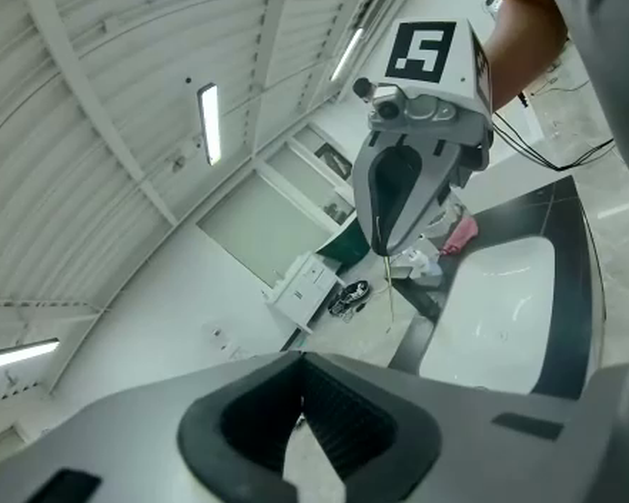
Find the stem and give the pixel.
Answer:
[387,284]

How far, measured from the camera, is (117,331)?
2.43 m

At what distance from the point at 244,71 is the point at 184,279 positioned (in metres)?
2.99

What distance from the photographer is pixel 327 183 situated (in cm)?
442.9

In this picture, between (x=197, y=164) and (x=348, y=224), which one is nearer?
(x=197, y=164)

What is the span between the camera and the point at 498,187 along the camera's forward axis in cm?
112.9

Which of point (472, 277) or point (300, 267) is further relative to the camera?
point (300, 267)

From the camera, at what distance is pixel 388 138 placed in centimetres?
18.4

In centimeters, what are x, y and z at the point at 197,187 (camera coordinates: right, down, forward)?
(-185.4, -103.3, 308.0)

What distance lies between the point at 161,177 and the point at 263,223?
184.2 centimetres

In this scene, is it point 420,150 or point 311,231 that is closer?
point 420,150

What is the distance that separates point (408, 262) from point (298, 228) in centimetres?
337.7

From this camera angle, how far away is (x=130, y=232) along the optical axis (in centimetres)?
229.7

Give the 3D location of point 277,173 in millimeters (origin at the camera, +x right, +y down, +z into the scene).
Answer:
(-696, -1499, 3919)

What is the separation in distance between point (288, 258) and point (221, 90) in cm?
268.5

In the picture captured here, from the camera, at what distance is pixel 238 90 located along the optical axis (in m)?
2.19

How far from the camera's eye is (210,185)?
10.471 feet

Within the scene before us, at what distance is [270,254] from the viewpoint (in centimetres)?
362.2
